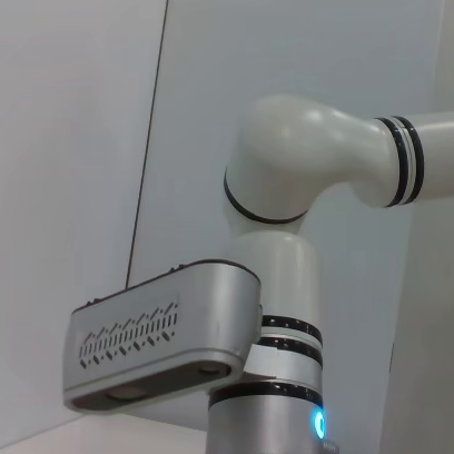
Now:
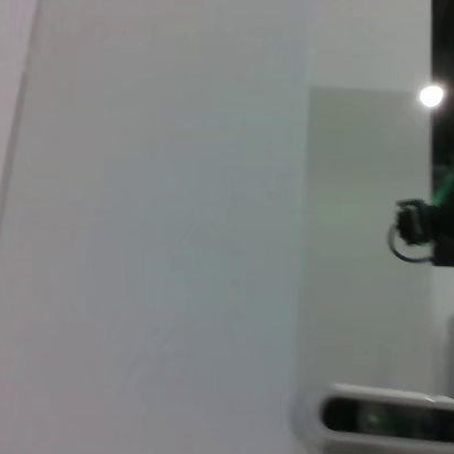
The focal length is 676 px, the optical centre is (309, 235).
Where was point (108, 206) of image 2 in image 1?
[257, 11]
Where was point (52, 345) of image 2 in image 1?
[212, 135]
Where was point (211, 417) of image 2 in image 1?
[342, 205]
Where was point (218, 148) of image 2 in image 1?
out of view
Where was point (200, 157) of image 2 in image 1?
out of view
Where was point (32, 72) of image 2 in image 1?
out of view
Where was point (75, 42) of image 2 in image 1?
out of view
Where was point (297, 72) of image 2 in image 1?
out of view
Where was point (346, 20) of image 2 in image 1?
out of view
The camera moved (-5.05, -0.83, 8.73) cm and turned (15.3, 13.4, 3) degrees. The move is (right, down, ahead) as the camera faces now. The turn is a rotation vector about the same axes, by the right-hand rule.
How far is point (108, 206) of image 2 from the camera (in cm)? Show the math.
In image 1: (257, 11)
Lens distortion: small
Corrected for the turn = (257, 11) rotated by (-15.3, -13.4, -3) degrees = (91, 201)
Shift in x = 91 − 108 = -17 px
Pixels from centre = 91 − 309 = -218 px
Depth = (focal length × move right − pixels from centre × move ahead) / shift = (676 × (-5.05) − (-218) × 8.73) / (-17) = (-3413.8 − (-1903.14)) / (-17) = -1510.66 / (-17) = 88.9 cm
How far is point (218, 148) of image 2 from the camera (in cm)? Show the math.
In image 1: out of view, so can't triangulate
Depth ≈ 93.3 cm
